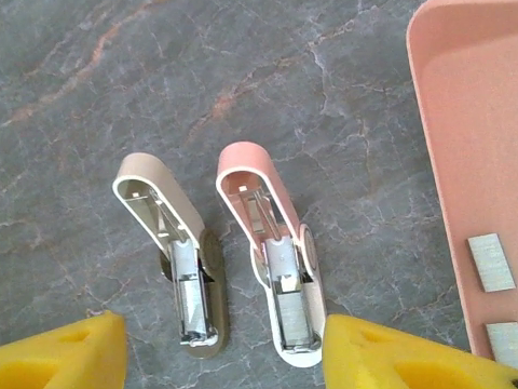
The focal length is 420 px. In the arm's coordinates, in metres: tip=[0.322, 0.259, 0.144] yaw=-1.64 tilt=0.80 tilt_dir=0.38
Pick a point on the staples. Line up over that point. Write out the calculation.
Staples: pixel (491, 262)
Where the gripper would land: (330, 307)
Error right in the image ~ 0.072 m
Error up in the image ~ 0.020 m
Image right, in the arm's axes = (cos(yaw), sin(yaw)) = (cos(-1.64), sin(-1.64)) = (-0.069, -0.998)
Image up, in the arm's axes = (-sin(yaw), cos(yaw)) = (0.998, -0.069)
Move = error right * image right + error up * image up = 0.072 * (-0.069, -0.998) + 0.020 * (0.998, -0.069) = (0.015, -0.073) m
Goal = tip + move = (0.322, 0.259) + (0.015, -0.073) = (0.337, 0.186) m
Length of the move = sqrt(0.015**2 + (-0.073)**2) = 0.075 m
Lined up before the move (within 0.02 m)? 0.075 >= 0.02, so no
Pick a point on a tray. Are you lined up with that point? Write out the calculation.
Tray: pixel (489, 83)
Where the gripper would land: (330, 307)
Error right in the image ~ 0.083 m
Error up in the image ~ 0.103 m
Image right, in the arm's axes = (cos(yaw), sin(yaw)) = (cos(-1.64), sin(-1.64)) = (-0.069, -0.998)
Image up, in the arm's axes = (-sin(yaw), cos(yaw)) = (0.998, -0.069)
Move = error right * image right + error up * image up = 0.083 * (-0.069, -0.998) + 0.103 * (0.998, -0.069) = (0.097, -0.090) m
Goal = tip + move = (0.322, 0.259) + (0.097, -0.090) = (0.419, 0.169) m
Length of the move = sqrt(0.097**2 + (-0.090)**2) = 0.132 m
Lined up (within 0.02 m)? 0.132 >= 0.02, so no
